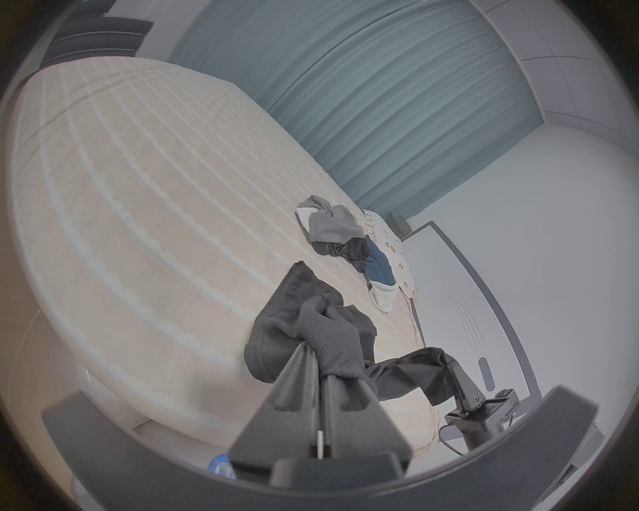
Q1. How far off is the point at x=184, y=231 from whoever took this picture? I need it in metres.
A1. Approx. 0.225 metres.

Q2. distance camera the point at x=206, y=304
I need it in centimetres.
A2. Approx. 20.4 centimetres.

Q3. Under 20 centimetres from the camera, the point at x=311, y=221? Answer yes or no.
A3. No.

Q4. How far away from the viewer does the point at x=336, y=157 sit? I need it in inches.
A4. Approx. 56.9 inches.

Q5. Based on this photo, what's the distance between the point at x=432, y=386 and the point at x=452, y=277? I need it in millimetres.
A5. Approx. 962 millimetres.

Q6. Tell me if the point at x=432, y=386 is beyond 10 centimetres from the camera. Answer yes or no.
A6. Yes.

